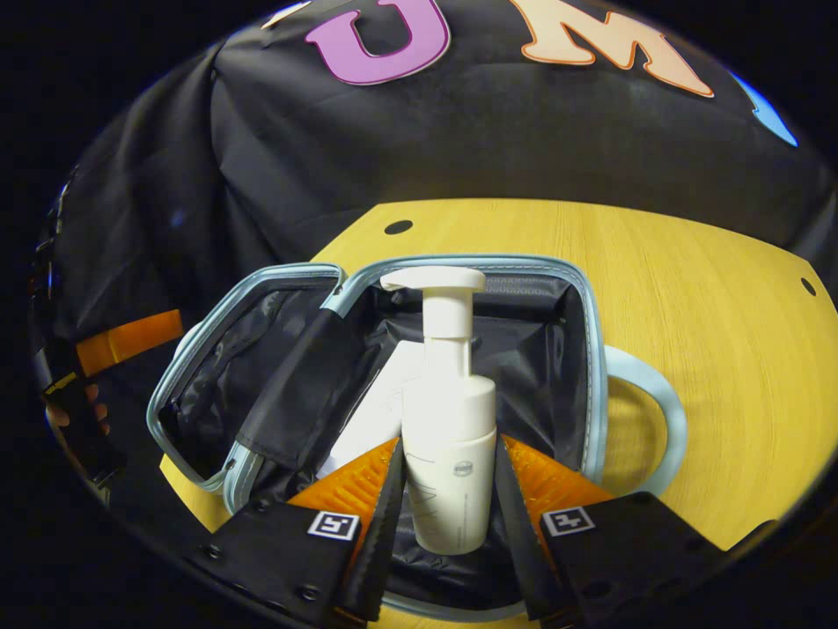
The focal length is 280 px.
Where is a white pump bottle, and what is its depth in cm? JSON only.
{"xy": [452, 395], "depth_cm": 10.3}
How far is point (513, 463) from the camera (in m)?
0.11
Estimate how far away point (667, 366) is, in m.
0.22
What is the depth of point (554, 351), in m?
0.24
